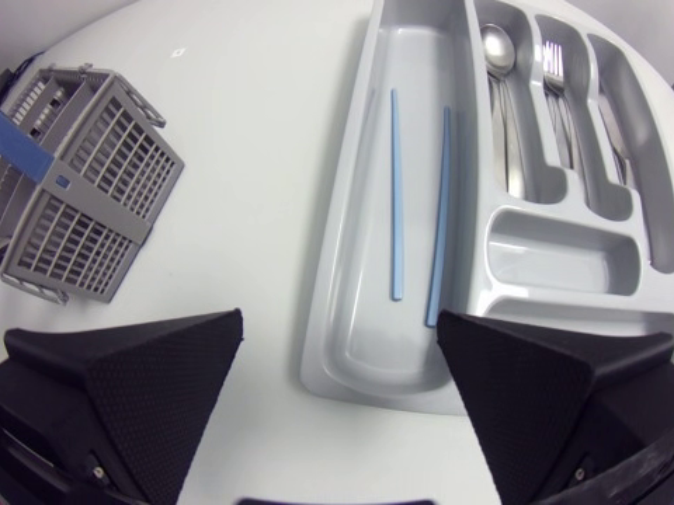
**Question:** For the surface at [542, 260] and the surface at [284, 75], which is farther from the camera?
**Answer:** the surface at [284, 75]

**Question:** Estimate how far from the lens the surface at [407, 413] is. Answer in mm.
**Answer:** about 180 mm

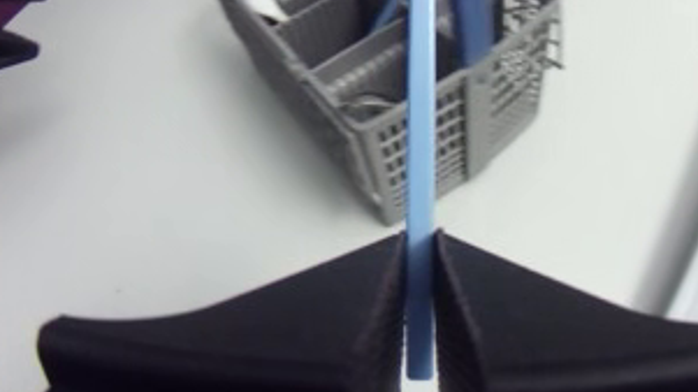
**Question:** For the surface at [358, 219] and the surface at [351, 300], which is farther from the camera?
**Answer:** the surface at [358, 219]

**Question:** Estimate how far from the lens the surface at [314, 77] is. Answer in mm.
**Answer:** about 273 mm

